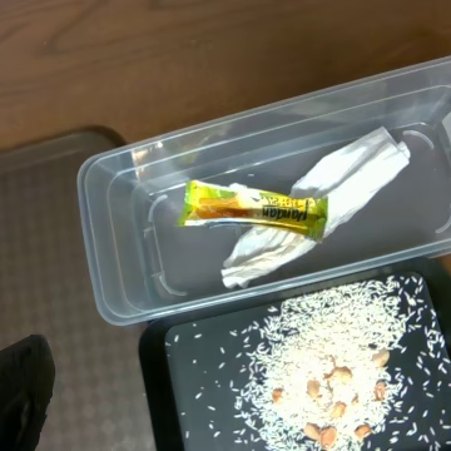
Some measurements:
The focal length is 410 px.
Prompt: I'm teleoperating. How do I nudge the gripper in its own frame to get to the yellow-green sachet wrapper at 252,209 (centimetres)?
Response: right 0.2 centimetres, down 6.9 centimetres, forward 26.5 centimetres

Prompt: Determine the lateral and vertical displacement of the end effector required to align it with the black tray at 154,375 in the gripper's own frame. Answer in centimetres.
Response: left 8.8 centimetres, down 21.2 centimetres

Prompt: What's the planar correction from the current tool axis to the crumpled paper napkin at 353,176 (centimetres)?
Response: right 9.1 centimetres, down 4.0 centimetres

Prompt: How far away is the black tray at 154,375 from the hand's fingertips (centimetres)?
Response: 31.2 centimetres

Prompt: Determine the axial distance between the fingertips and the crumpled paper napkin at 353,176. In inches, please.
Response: 10.7 inches

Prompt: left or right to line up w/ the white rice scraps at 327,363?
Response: right

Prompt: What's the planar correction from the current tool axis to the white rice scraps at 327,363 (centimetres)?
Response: right 6.9 centimetres, down 19.1 centimetres

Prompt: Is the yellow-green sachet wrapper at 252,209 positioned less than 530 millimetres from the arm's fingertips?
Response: yes

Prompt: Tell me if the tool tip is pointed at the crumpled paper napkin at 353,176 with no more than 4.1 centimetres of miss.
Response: no

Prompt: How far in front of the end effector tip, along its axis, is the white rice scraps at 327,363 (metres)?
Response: 0.204 metres

